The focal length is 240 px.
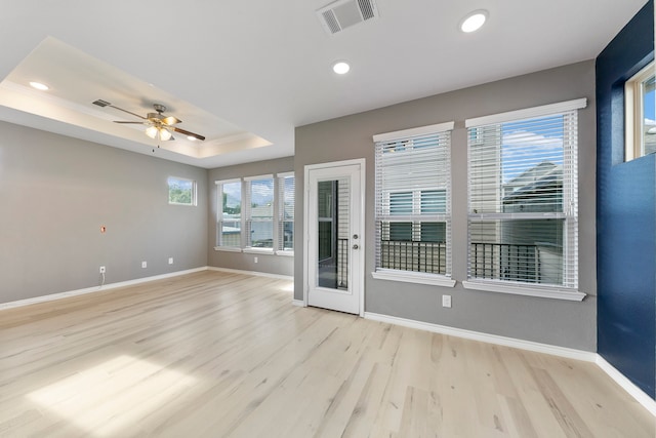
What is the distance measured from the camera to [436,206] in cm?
281

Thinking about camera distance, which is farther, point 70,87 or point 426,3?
point 70,87

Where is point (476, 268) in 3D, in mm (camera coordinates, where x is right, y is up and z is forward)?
(1632, -542, 2623)

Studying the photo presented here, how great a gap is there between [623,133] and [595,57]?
2.71ft

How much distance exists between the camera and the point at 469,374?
198cm

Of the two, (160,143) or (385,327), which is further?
(160,143)

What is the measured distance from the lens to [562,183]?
229 cm

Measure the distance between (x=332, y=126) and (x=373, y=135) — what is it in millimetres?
666

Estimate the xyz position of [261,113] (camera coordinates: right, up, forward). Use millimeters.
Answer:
(-913, 1458, 3287)

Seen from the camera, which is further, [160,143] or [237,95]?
[160,143]

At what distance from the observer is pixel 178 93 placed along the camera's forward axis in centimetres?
278

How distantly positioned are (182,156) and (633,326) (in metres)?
6.84

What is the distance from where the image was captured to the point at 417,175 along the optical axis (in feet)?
9.54

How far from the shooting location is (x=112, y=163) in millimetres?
4648

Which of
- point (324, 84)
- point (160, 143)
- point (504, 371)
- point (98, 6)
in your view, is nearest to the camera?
point (98, 6)

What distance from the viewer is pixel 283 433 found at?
1427 millimetres

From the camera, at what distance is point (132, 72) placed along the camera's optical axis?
2.35m

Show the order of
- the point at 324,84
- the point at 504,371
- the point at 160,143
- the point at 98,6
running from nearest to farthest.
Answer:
1. the point at 98,6
2. the point at 504,371
3. the point at 324,84
4. the point at 160,143

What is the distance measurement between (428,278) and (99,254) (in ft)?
18.7

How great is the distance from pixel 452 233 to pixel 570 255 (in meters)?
1.00

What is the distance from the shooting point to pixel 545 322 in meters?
2.30

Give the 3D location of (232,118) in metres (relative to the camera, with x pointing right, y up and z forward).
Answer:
(-1.39, 1.45, 3.45)

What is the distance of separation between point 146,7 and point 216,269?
5.76m
